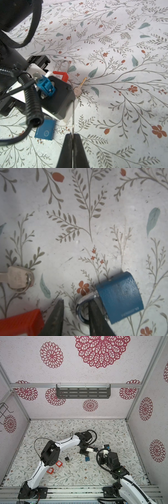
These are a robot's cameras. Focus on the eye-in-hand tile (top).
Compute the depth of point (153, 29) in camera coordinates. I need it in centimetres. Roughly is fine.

28 centimetres or so.

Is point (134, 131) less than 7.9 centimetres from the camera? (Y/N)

N.

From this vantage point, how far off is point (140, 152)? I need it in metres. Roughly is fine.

I'd estimate 0.17 metres.

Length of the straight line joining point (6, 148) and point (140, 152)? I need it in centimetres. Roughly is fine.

Just about 26 centimetres.

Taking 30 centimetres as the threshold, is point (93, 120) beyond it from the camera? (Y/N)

N.

